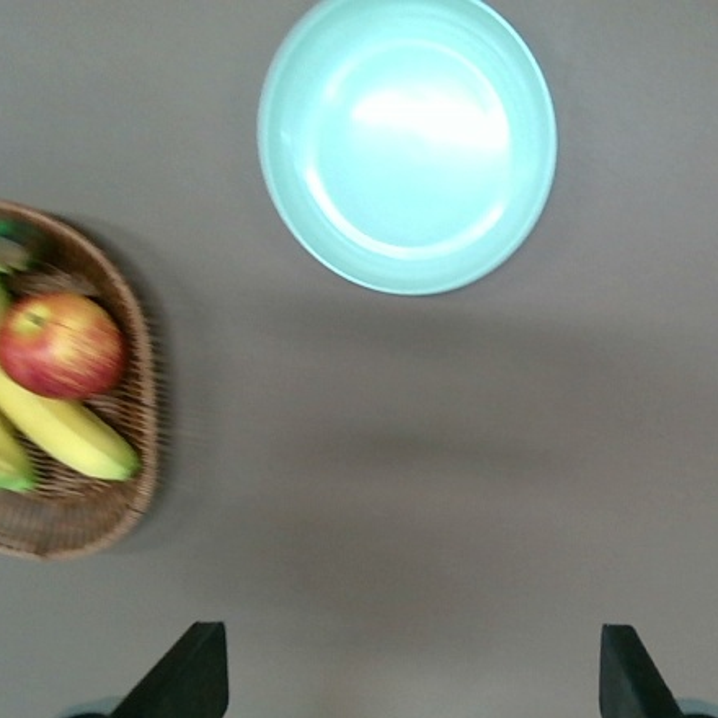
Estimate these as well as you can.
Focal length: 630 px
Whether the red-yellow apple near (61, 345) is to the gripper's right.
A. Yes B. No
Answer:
B. No
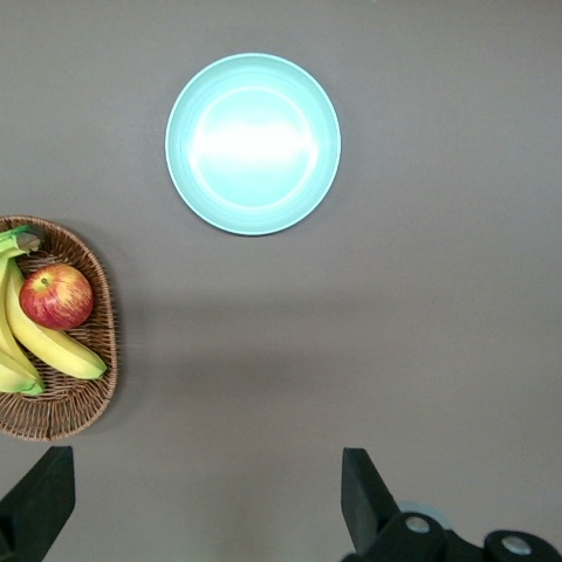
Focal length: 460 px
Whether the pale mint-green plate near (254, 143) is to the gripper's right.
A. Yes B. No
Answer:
A. Yes
